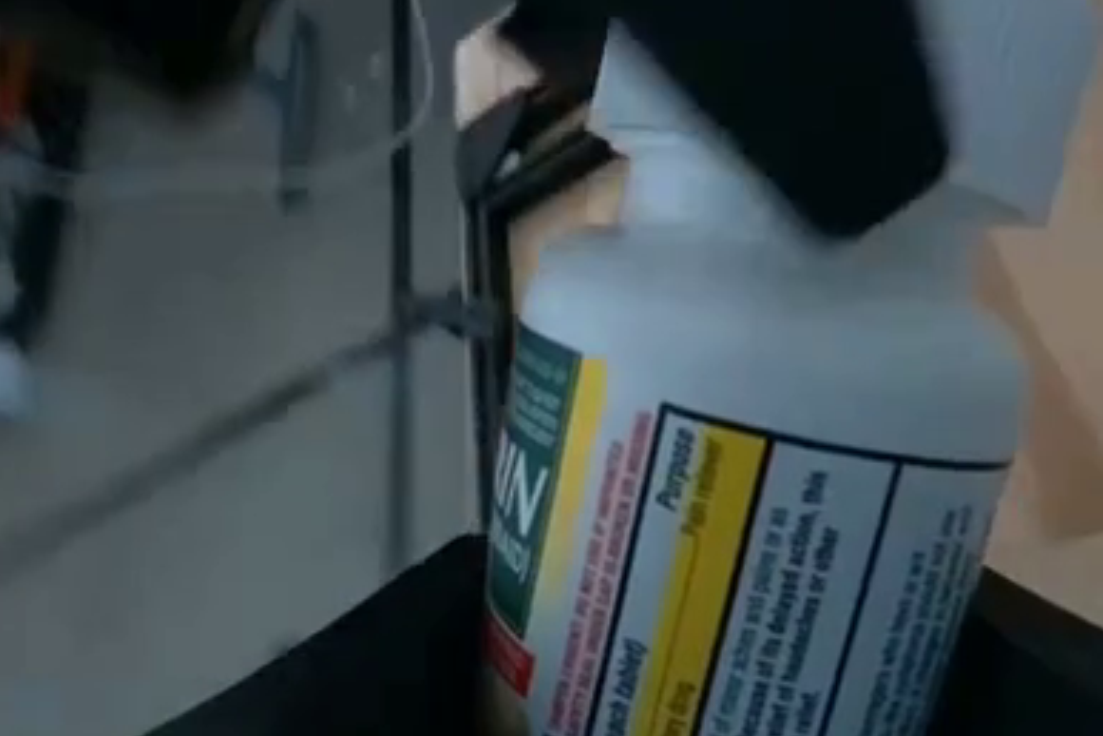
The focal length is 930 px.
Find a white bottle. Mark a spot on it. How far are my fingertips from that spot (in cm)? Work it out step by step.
Where the fingertips would meet: pixel (699, 586), depth ≈ 11.0 cm
White bottle: pixel (768, 375), depth ≈ 7.1 cm
Forward = object depth - fingertip depth = 7.1 - 11.0 = -3.9 cm
Right of the fingertips ≈ 0.2 cm
Down from the fingertips ≈ -2.3 cm
Straight-line distance = √(forward² + right² + down²) = √((-3.9)² + 0.2² + (-2.3)²) = 4.5 cm
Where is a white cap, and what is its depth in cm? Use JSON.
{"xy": [1001, 4], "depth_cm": 6.9}
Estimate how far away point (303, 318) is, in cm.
243.9
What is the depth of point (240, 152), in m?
3.014
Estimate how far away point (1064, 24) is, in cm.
7.2
